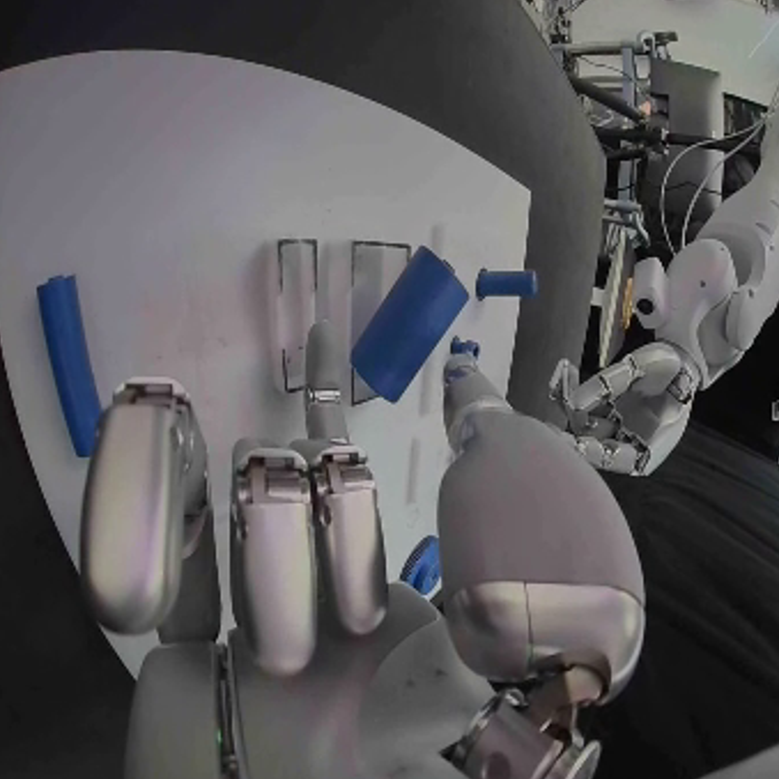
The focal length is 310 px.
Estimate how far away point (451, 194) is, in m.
0.19
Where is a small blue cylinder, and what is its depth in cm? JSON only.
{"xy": [428, 295], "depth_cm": 13.4}
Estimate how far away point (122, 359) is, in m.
0.09
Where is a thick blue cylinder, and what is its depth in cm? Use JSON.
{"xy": [490, 283], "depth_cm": 21.9}
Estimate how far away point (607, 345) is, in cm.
120.4
